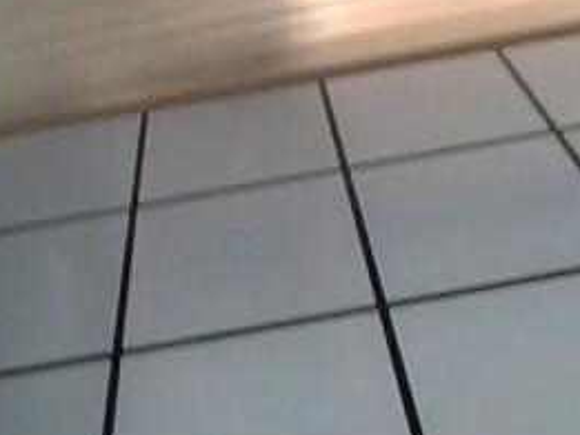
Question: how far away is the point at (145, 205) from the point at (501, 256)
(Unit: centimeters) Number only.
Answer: 16.7

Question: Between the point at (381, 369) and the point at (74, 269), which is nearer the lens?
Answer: point at (381, 369)

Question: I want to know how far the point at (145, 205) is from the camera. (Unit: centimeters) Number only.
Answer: 41.2

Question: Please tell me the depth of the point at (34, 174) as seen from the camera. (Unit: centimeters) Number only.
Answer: 45.3

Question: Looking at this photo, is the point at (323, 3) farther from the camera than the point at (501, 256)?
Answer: yes

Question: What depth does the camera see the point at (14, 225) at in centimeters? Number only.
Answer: 41.5

